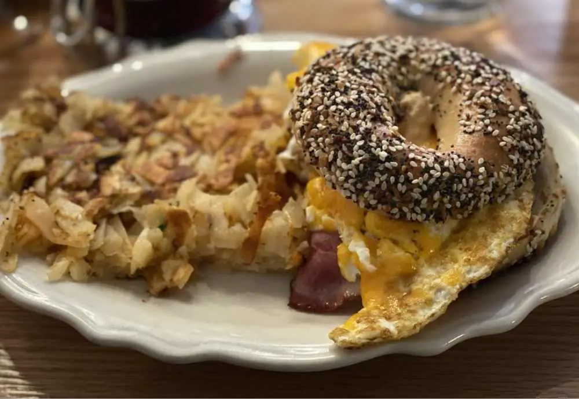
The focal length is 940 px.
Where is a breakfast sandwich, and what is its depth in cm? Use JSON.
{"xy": [413, 180], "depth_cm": 38.5}
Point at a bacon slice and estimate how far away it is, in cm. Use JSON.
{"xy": [322, 278], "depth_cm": 41.6}
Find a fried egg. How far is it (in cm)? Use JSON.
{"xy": [417, 249], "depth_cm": 39.1}
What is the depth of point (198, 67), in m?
0.552
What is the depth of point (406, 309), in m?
0.373
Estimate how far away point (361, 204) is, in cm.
39.1
